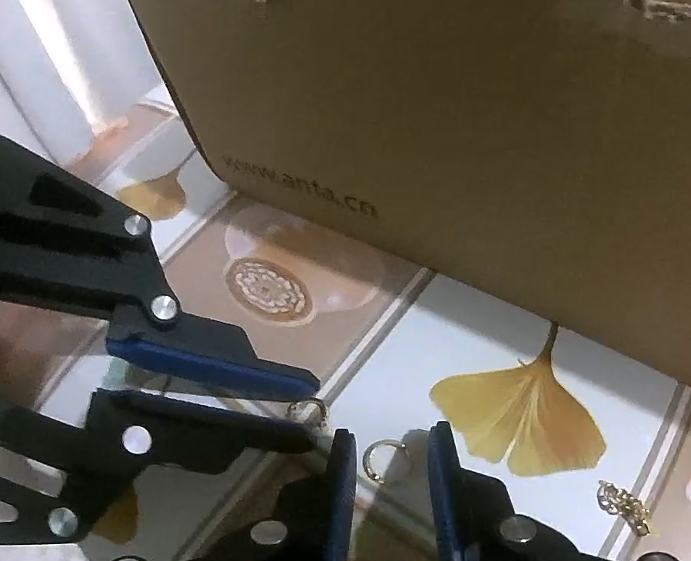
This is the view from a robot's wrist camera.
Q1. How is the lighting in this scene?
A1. The lighting is uneven, with shadow near the cardboard box and a bright patch at the upper left.

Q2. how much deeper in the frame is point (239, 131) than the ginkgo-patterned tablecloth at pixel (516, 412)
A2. 4 cm, approximately.

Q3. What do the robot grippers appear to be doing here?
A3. Picking up small rings

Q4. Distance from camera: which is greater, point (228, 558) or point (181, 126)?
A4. Point (181, 126) is the farther one.

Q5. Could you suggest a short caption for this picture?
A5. Robot grippers reaching for tiny jewelry

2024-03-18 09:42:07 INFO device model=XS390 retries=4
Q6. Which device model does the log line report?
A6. XS390

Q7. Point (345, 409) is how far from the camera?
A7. Roughly 13 cm.

